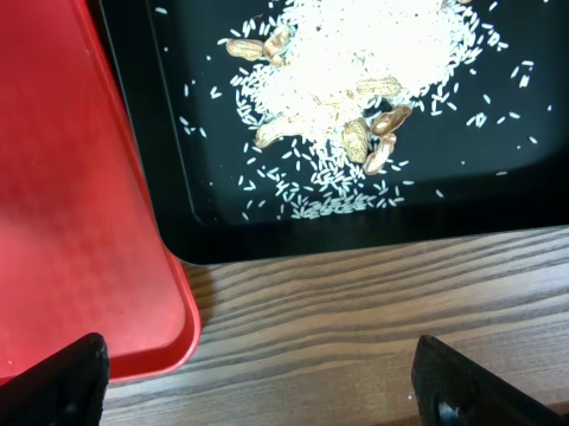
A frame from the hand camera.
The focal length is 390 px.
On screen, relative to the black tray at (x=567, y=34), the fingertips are lower.
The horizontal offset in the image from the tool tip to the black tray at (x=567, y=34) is 16 centimetres to the right.
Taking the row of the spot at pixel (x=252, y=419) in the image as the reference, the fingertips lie above it.
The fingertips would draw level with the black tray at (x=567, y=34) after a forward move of 16 centimetres.
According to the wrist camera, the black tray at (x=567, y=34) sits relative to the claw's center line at 7 centimetres up.
